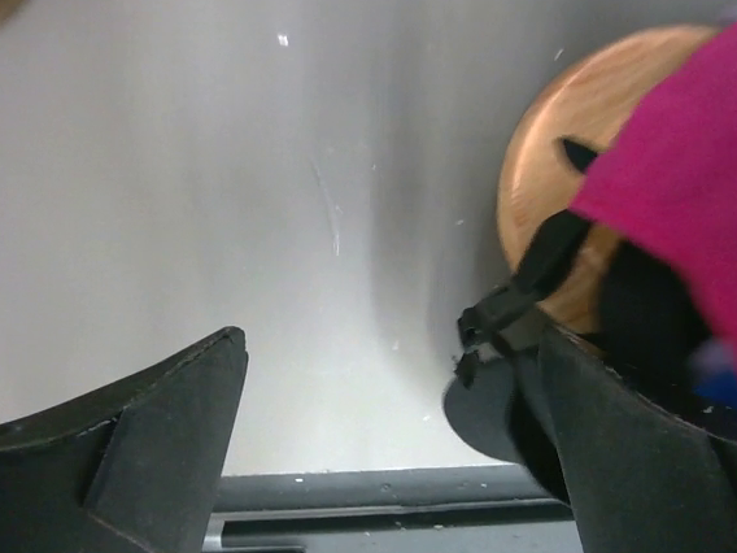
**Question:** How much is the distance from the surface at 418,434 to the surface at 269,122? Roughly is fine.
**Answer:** 18 cm.

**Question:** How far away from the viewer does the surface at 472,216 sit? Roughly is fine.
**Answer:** 26 cm.

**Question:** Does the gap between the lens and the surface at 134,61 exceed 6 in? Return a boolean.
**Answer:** True

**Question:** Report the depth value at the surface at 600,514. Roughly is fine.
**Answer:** 10 cm.

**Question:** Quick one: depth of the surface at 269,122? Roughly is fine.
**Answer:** 24 cm.

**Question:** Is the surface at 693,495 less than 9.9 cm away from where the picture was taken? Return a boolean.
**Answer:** True

